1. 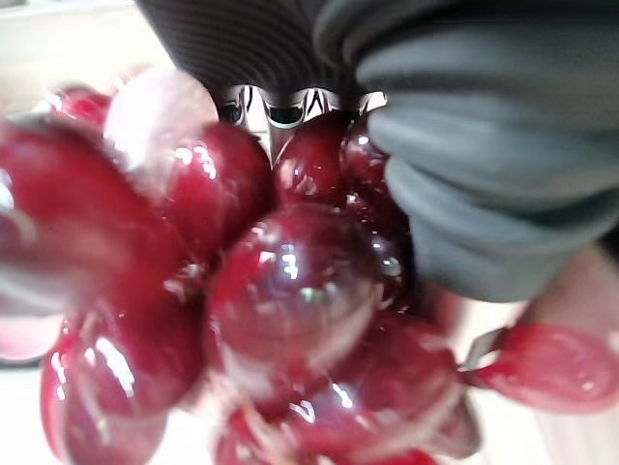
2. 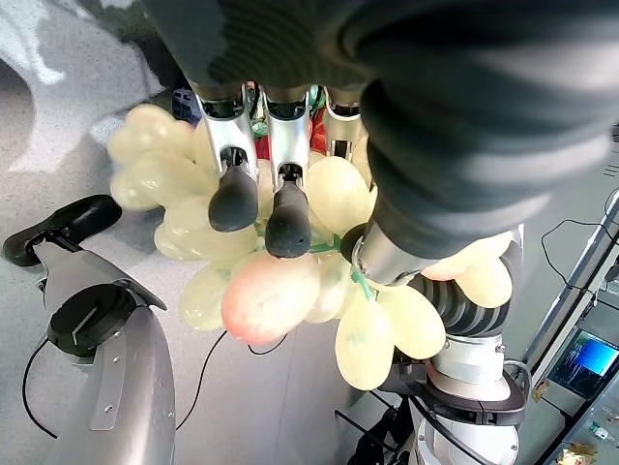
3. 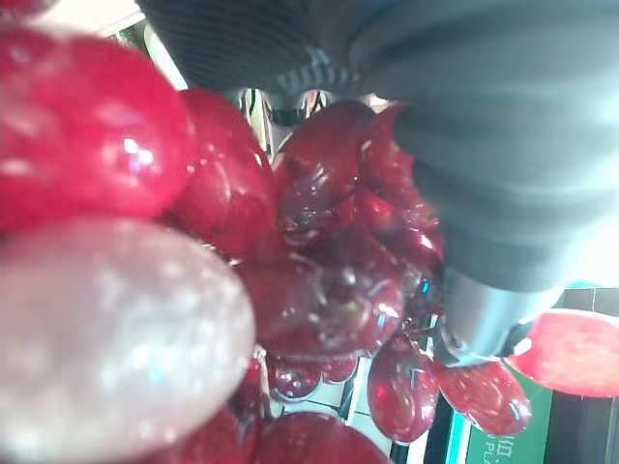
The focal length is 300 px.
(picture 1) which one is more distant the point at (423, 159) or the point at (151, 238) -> the point at (151, 238)
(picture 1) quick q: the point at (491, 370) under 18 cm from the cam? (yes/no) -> yes
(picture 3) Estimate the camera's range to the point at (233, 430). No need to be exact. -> 6 cm
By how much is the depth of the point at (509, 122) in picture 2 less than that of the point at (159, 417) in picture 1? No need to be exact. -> 4 cm
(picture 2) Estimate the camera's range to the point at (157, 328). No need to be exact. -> 34 cm
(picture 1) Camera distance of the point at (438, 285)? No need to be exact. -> 7 cm
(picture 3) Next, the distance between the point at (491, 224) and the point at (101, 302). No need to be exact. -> 7 cm
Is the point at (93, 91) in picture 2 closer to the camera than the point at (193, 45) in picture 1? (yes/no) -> no
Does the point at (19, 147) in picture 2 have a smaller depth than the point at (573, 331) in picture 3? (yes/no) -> no
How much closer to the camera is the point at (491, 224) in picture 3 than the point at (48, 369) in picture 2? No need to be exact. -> 64 cm
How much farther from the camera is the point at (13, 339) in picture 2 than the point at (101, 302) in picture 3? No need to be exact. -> 58 cm
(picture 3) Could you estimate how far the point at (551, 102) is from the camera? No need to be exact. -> 4 cm
